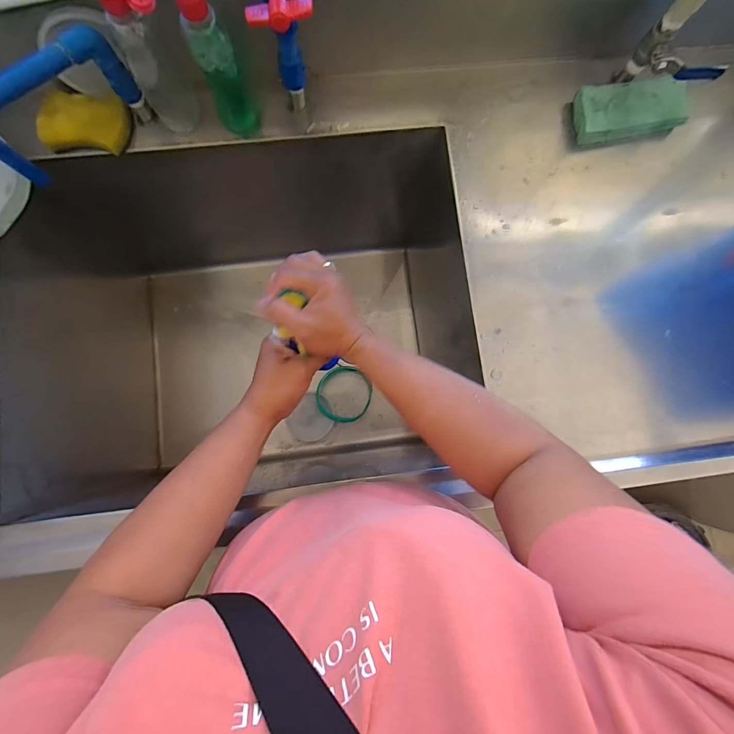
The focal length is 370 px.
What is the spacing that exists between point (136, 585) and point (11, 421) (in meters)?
0.338

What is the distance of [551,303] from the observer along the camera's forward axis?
488mm

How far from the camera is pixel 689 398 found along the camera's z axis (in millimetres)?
509

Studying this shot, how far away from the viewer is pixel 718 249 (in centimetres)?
52.5

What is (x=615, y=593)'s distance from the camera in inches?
7.01

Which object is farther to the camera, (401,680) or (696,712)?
(401,680)

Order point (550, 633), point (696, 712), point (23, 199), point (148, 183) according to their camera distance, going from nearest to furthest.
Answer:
point (696, 712), point (550, 633), point (23, 199), point (148, 183)

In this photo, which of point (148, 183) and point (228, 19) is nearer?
point (228, 19)

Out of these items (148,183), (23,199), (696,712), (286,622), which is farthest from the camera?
(148,183)

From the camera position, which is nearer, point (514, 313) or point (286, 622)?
point (286, 622)

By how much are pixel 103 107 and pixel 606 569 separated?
2.345 ft

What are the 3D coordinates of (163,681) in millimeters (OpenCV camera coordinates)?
(-94, 146, 170)

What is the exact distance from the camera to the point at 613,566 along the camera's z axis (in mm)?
192

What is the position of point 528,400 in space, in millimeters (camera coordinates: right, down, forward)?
(210, 43, 478)

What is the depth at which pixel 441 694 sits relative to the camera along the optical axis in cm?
15.3

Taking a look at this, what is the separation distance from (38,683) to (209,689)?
120mm

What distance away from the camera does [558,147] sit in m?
0.520

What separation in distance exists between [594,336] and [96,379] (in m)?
0.797

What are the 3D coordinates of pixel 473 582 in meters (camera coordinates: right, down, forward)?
(0.053, 0.108, 0.185)

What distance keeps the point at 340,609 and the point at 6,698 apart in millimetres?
184

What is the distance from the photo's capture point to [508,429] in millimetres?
323

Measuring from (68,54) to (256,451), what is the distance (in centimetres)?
45.8

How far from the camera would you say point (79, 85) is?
47.0cm
